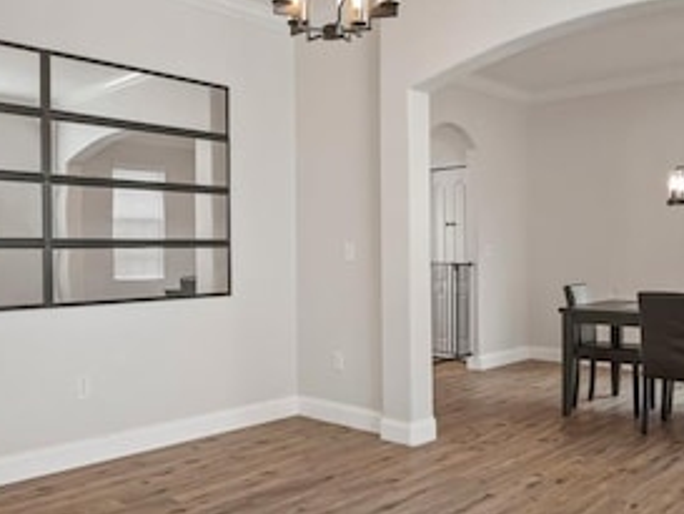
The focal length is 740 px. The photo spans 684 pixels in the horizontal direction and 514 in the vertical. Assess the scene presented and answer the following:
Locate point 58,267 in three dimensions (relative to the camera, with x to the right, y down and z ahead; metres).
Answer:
(-1.66, 0.06, 4.17)

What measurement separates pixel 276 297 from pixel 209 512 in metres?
2.17

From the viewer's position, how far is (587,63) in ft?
24.2

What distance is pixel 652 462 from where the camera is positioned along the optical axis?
4.54 meters

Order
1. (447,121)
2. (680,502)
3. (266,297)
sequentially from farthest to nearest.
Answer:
(447,121), (266,297), (680,502)

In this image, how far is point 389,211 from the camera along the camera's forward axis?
4982mm

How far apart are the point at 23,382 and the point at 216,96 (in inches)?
91.1

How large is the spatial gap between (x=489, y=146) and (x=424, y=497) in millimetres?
5212

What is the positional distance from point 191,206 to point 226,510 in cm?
211

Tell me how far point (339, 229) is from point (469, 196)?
10.4ft

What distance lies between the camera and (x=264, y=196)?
5416 millimetres

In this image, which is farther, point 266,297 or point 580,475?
point 266,297

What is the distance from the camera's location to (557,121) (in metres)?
8.65

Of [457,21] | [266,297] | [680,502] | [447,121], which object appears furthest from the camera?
[447,121]

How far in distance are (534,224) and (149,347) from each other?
5495 millimetres

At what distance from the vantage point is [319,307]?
5.53 m

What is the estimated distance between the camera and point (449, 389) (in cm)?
684

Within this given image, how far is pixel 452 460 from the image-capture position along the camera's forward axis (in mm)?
4546

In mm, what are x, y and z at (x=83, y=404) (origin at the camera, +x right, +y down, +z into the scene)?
(-1550, 882, 4301)

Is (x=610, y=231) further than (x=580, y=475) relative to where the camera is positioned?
Yes

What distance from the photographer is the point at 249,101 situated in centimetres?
532

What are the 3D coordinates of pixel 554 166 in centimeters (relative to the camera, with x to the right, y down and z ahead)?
(241, -104, 865)

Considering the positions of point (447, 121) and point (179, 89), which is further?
point (447, 121)
